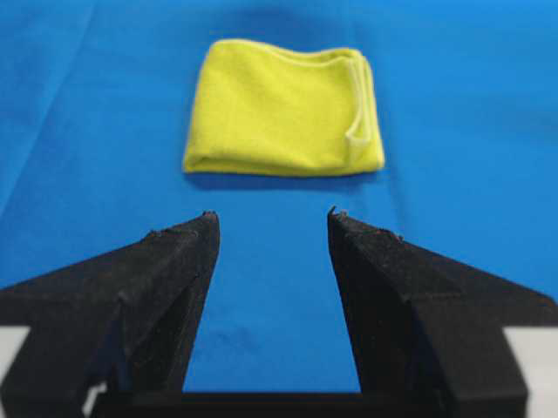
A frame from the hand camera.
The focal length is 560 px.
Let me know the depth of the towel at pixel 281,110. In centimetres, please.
That's 44.2 centimetres.
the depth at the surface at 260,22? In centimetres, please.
56.0 centimetres, roughly.
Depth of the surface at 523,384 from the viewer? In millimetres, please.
80 millimetres, roughly.
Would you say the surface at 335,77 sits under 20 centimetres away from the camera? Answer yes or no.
No
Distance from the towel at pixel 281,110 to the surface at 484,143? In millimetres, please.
Approximately 164 millimetres.
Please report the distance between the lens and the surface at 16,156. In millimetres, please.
Around 419 millimetres.
